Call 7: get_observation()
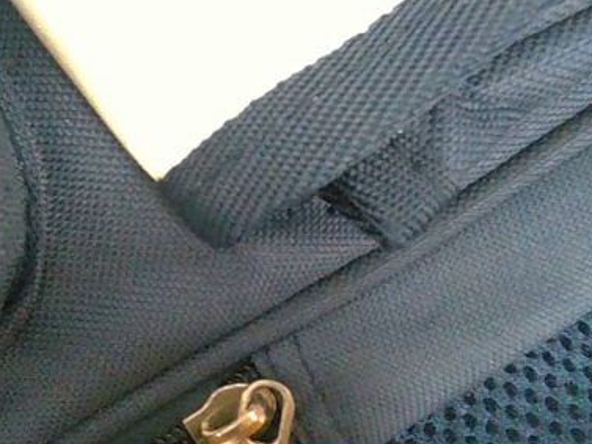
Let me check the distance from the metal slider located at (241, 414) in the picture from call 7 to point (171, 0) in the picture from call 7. 2.1in
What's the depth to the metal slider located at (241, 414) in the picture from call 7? 3.3in
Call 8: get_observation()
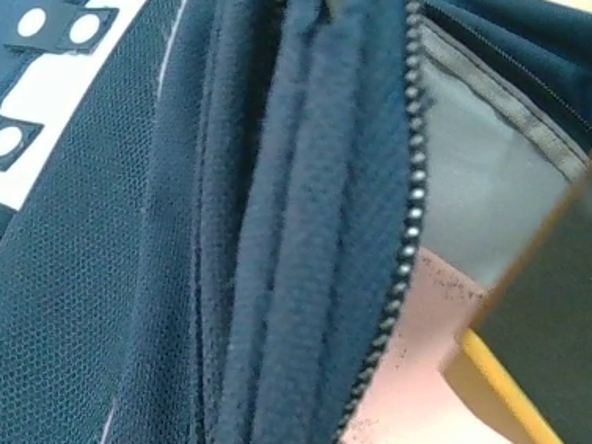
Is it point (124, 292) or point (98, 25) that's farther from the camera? point (98, 25)
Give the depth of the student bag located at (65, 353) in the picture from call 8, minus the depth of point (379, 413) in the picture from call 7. 3.4in
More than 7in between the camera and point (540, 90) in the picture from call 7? no
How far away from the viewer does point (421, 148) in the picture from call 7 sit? 3.0in
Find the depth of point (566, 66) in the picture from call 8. 10.0in
